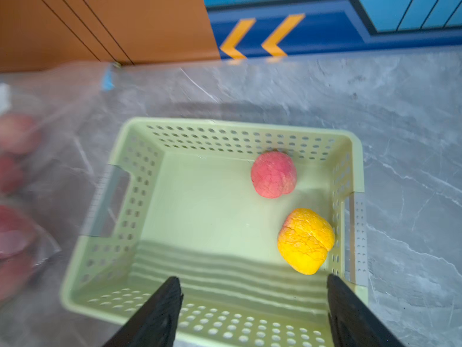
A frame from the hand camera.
**Scanning this photo from top to bottom, which of the yellow fruit at (305, 240) or the peach at (274, 171) do you reach last?**
The yellow fruit.

**Viewed upside down, would the yellow fruit at (305, 240) look higher in the photo than the peach at (274, 171)?**
Yes.

**Which side of the yellow fruit at (305, 240) would you tap to send it toward the middle of the picture, right or left?**
Right.

